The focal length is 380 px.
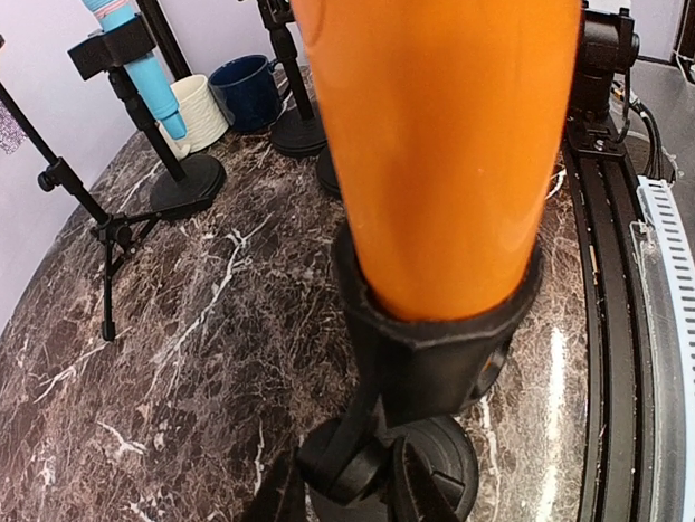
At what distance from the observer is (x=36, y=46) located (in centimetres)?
40.8

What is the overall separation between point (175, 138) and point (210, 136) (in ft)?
0.427

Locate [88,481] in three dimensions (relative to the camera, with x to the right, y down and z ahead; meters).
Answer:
(-0.240, 0.206, 0.259)

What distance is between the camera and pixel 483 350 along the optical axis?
0.065m

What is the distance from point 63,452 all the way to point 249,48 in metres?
0.760

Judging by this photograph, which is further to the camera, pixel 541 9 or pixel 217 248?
pixel 217 248

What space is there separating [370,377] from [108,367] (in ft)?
1.198

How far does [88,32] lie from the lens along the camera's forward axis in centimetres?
50.0

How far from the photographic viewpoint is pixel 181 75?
2.441 ft

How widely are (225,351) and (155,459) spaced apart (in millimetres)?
117

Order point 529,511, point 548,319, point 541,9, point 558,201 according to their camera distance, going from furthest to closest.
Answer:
1. point 558,201
2. point 548,319
3. point 529,511
4. point 541,9

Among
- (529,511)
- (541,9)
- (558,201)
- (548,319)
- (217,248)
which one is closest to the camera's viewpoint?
(541,9)

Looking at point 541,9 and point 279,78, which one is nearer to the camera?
point 541,9

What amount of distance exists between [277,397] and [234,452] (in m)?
0.057

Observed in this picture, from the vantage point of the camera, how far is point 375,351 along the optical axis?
6.9 centimetres

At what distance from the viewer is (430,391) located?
75mm

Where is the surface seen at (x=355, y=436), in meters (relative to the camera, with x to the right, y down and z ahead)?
(0.002, 0.041, 0.083)

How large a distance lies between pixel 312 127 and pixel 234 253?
7.44 inches

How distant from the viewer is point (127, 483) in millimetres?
256

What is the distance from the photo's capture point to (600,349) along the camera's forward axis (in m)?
0.254

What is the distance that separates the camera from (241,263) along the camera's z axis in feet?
1.224

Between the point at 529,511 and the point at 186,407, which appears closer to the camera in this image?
the point at 529,511

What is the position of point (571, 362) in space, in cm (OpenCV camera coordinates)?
(17.0, 7.7, 25.0)
